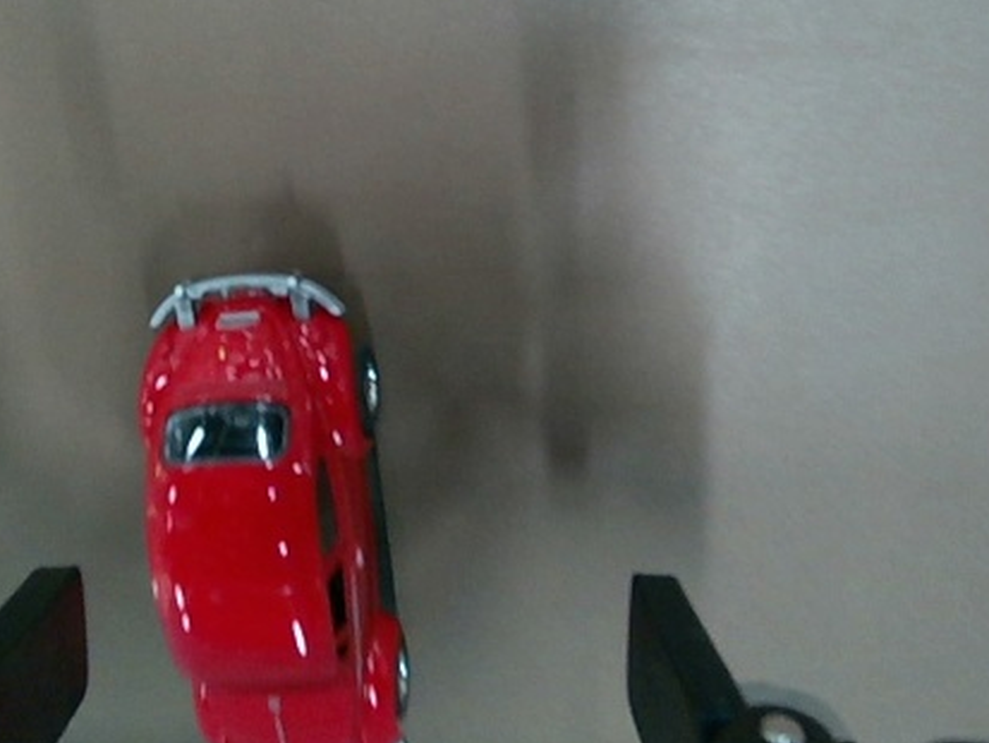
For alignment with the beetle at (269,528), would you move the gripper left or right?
Left

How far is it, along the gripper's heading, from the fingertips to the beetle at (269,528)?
Approx. 0.8 cm

